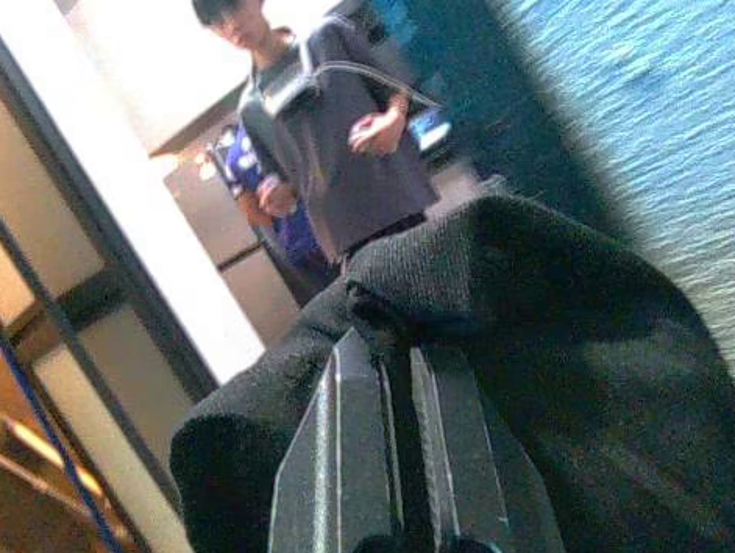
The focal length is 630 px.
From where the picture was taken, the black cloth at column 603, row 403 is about 4.1 inches away.
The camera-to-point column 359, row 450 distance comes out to 3.1 inches.
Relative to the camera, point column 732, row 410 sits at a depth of 4.3 inches.
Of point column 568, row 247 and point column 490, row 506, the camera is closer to point column 490, row 506.
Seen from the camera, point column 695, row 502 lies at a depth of 3.9 inches.
